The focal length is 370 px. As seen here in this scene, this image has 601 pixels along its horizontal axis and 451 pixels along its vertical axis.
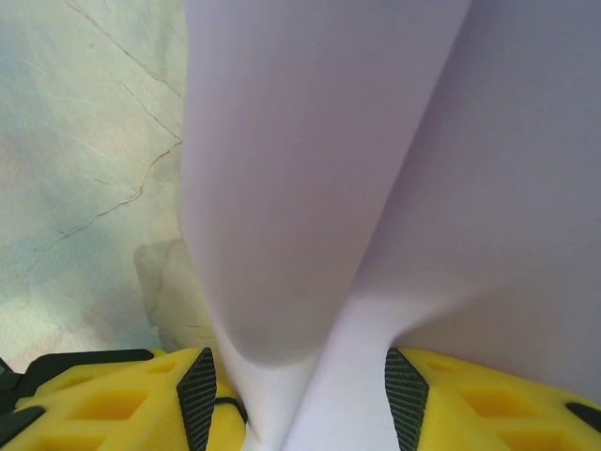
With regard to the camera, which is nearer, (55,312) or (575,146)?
(575,146)

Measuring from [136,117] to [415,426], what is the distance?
10.0 centimetres

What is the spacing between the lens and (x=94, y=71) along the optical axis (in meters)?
0.100

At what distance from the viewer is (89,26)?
0.306ft

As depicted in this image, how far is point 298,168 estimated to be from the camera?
8.1cm

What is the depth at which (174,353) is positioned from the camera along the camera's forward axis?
0.085 metres

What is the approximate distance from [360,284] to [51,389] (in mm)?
103

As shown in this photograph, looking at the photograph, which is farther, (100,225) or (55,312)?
(55,312)

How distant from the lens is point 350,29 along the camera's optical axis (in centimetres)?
6.4

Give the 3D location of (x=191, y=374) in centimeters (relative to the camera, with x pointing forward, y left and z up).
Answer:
(7.6, 2.2, -3.1)

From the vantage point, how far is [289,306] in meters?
0.102

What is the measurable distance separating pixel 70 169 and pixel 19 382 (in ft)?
0.233

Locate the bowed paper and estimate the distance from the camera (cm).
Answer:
[310, 169], 8.0 cm

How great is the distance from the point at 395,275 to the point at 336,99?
0.039 m

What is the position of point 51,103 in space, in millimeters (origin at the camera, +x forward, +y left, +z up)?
(115, 77, 39)

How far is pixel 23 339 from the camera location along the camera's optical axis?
0.790 feet

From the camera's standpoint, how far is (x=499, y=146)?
0.198 feet

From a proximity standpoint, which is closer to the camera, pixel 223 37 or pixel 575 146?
pixel 575 146
